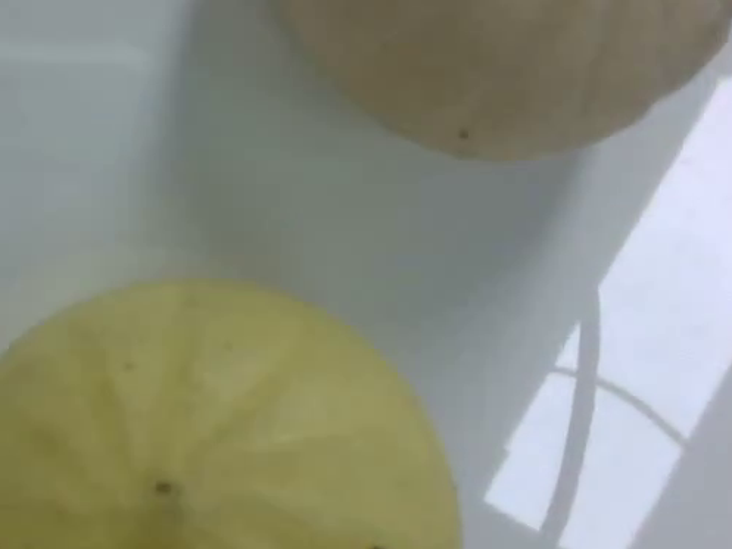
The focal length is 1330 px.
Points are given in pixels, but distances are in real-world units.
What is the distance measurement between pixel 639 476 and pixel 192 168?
0.070 metres

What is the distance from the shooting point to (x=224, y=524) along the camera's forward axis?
108 mm

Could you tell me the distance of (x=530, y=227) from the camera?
16.4 centimetres

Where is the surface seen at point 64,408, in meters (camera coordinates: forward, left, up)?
(0.111, 0.026, -0.012)

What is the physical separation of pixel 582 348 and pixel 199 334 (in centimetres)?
6.6

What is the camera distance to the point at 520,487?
0.167 meters

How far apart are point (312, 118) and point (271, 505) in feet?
0.177

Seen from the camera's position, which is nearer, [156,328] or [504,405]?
[156,328]

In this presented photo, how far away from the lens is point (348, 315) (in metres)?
0.156

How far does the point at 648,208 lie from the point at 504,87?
5.1 centimetres

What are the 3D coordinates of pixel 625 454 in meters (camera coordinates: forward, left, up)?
(0.173, -0.032, -0.022)

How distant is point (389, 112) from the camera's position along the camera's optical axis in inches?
5.28

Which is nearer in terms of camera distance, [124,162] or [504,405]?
[124,162]

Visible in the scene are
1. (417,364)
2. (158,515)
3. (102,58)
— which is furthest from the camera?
(417,364)

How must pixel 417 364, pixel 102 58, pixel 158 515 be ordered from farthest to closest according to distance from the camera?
pixel 417 364 > pixel 102 58 > pixel 158 515

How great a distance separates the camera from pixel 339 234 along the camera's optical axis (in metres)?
0.154

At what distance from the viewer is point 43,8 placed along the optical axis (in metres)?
0.135

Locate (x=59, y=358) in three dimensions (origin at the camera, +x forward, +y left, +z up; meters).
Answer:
(0.115, 0.027, -0.007)

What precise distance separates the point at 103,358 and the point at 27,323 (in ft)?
0.096

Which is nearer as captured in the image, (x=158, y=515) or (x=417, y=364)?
(x=158, y=515)

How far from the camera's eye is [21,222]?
138mm

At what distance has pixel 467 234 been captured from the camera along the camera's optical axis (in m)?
0.160
